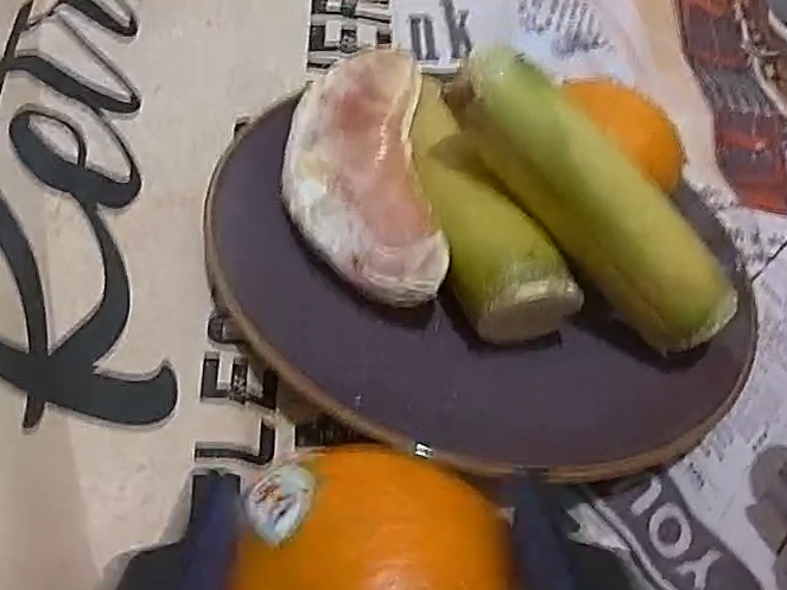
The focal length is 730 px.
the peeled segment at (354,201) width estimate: 4 centimetres
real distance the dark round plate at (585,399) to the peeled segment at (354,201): 9 centimetres
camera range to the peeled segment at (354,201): 23 centimetres
